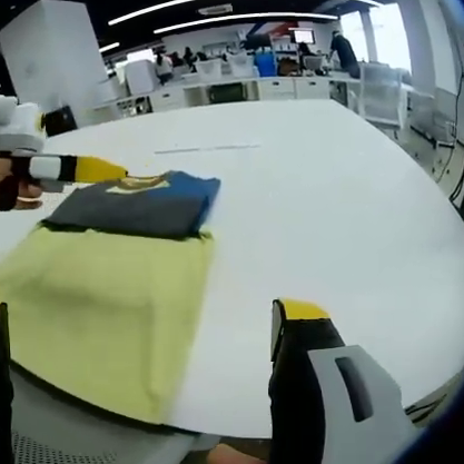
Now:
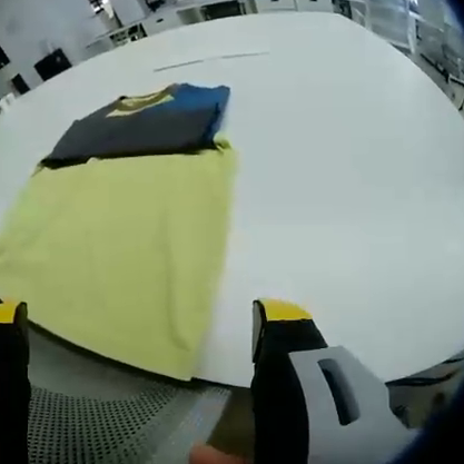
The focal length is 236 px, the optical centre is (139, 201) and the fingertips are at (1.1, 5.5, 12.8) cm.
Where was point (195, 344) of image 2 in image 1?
[166, 398]
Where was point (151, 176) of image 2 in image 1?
[141, 256]
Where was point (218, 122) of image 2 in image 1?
[205, 215]
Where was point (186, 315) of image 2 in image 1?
[160, 374]
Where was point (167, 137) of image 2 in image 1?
[158, 222]
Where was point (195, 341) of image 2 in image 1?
[166, 395]
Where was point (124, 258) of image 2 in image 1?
[109, 323]
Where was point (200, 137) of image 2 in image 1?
[188, 227]
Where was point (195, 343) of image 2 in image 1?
[166, 397]
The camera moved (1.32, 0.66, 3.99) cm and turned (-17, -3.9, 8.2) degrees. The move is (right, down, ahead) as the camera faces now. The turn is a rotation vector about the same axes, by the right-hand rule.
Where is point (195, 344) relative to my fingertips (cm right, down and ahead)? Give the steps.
In image 1: (166, 398)
Lens distortion: too large to triangulate
Estimated depth ≈ 13.8 cm
Right of the camera ≈ 3.9 cm
Down from the camera ≈ 9.8 cm
Offset = (right, down, depth) − fingertips = (3.9, 9.8, 13.8) − (1.1, 5.5, 12.8) = (2.8, 4.3, 1.0) cm
Would closing now pinch that exact spot? no
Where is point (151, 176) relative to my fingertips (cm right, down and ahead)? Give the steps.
In image 1: (141, 256)
Lens distortion: small
With the camera's turn undone = (141, 256) rotated by (17, 3.9, -8.2) degrees = (160, 183)
Parallax in x = 160 − 151 = 9 px, too small to triangulate
Estimated depth ≈ 27.7 cm
Right of the camera = (x − centre x) × depth ÷ focal length = (151 − 139) × 27.7 ÷ 236 = 1.4 cm
Down from the camera = (y − centre y) × depth ÷ focal length = (176 − 201) × 27.7 ÷ 236 = -2.9 cm
Offset = (right, down, depth) − fingertips = (1.4, -2.9, 27.7) − (1.1, 5.5, 12.8) = (0.3, -8.4, 14.9) cm
Would closing now pinch that exact spot? no
